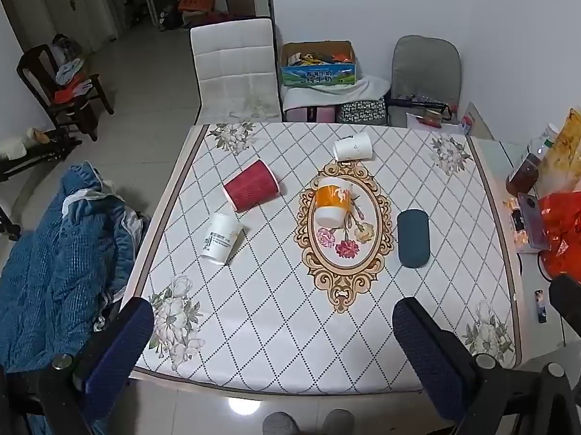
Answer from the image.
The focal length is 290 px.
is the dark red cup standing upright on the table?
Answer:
no, it's lying on its side
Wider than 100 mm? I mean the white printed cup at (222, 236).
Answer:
no
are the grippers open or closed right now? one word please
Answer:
open
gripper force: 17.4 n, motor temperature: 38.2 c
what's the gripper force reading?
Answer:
17.4 n
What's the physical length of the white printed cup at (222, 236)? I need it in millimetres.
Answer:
103 mm
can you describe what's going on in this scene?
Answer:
a table with a white diamond-patterned cover and floral designs has a few cups and a dark rounded object on it, with dark robot arms reaching in from the bottom corners. chairs and a box of packaged stuff sit behind the table. there's blue fabric on the left and a red bag on the right.
